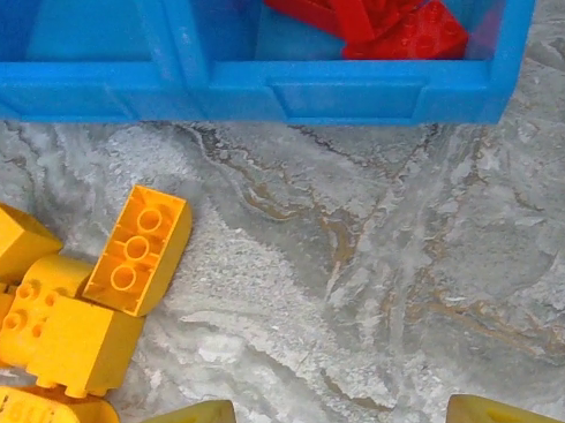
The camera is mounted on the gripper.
After rotating the frame by 180°, which direction from the square orange-yellow plastic brick at column 129, row 282, right or left, would you look to find the red lego at column 429, row 35?
Left

Which half of the picture (left or right) would you mask so that the red lego at column 429, row 35 disappears?
Right

For a person standing where the camera is and facing the same way, which hand, right or left, is nearer to the square orange-yellow plastic brick at column 129, row 282?
Left

